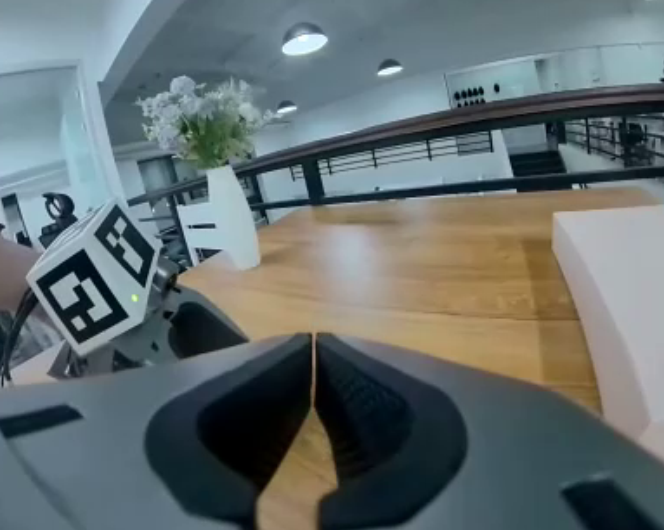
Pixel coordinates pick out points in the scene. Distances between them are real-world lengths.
<question>How far is the spot at 508,238 located from the spot at 136,80? Reply in plain English.</question>
<answer>The real-world distance between the spot at 508,238 and the spot at 136,80 is approximately 584 centimeters.</answer>
<question>Does the spot at 224,274 appear deeper in the image than the spot at 522,314?</question>
<answer>yes</answer>
<question>The spot at 123,196 or the spot at 380,106: which one is nearer the camera? Reply in plain English.</question>
<answer>Between the spot at 380,106 and the spot at 123,196, the nearer to the camera turns out to be the spot at 123,196.</answer>
<question>Compute the depth of the spot at 508,238 in camera coordinates. Reply in plain English.</question>
<answer>The spot at 508,238 appears at a camera distance of 40 centimeters.</answer>
<question>If I'm looking through this camera, how far away is the spot at 132,146? Reply in plain English.</question>
<answer>Relative to the camera, the spot at 132,146 sits at a depth of 376 centimeters.</answer>
<question>From this vantage point, how far off is the spot at 136,80? Reply in plain English.</question>
<answer>The camera sees the spot at 136,80 at a depth of 327 centimeters.</answer>
